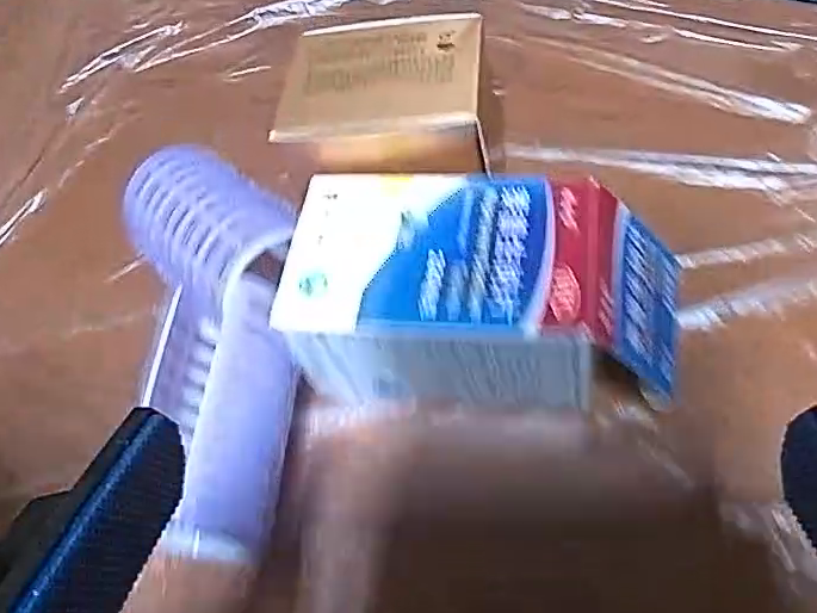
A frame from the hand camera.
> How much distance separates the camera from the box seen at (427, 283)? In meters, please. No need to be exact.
It's roughly 0.17m from the lens.
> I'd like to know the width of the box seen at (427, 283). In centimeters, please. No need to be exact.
6cm or so.
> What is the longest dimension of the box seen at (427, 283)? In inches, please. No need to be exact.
4in or so.
